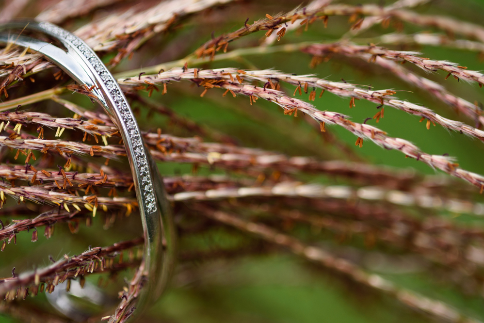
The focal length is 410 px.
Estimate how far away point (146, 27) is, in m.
0.095
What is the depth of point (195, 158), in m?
0.100
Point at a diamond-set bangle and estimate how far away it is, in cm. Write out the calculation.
Position in the image: (120, 108)
Edges: (47, 22), (155, 210)
Apparent size = sqrt((155 - 47)^2 + (210 - 22)^2) = 217 px
Actual size: about 4.4 cm
Distance = focal length * actual size / apparent size = 410 * 4.4 / 217 = 8.3 cm
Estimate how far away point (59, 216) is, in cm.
8.8
